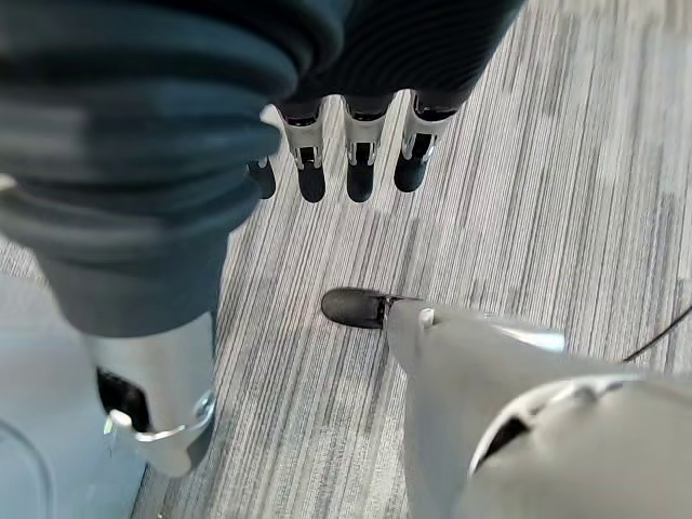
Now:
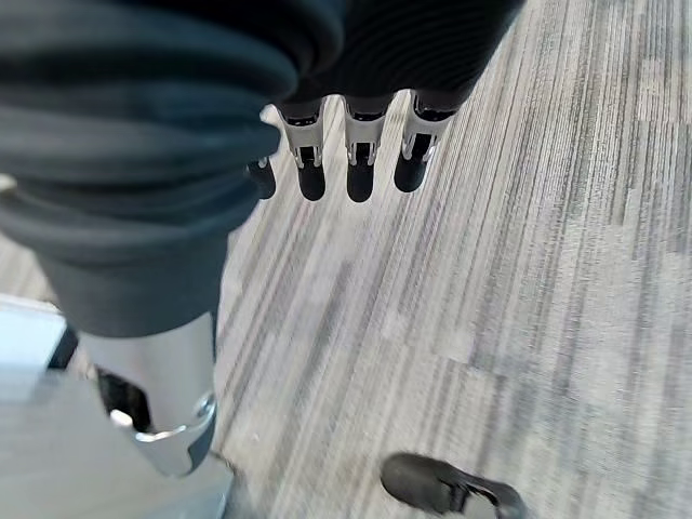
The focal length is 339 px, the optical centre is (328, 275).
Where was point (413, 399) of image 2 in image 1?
[364, 225]
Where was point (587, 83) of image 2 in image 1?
out of view
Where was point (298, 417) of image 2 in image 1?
[255, 252]
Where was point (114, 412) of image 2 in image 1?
on the gripper
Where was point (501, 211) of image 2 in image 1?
hidden
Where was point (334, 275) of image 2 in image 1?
hidden
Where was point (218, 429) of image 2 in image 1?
hidden
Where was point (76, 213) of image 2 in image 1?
on the gripper
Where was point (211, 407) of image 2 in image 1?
on the gripper
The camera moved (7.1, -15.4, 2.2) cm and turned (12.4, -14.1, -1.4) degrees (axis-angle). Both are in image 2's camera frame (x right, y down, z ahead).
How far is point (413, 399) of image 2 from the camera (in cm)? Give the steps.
Same point in image 1: (364, 225)
Lens distortion: small
Corrected for the turn = (364, 225) rotated by (-12.4, 14.1, 1.4) degrees = (452, 300)
Parallax in y = 300 - 399 = -99 px
Pixels from centre = 300 - 275 = 25 px
Depth = (focal length * move down - pixels from centre * move ahead) / parallax = (339 * (-15.4) - 25 * 2.2) / (-99) = (-5220.6 - 55) / (-99) = -5275.6 / (-99) = 53.3 cm
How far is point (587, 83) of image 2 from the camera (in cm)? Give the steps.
Same point in image 1: out of view, so can't triangulate
Depth by eye ≈ 59.5 cm
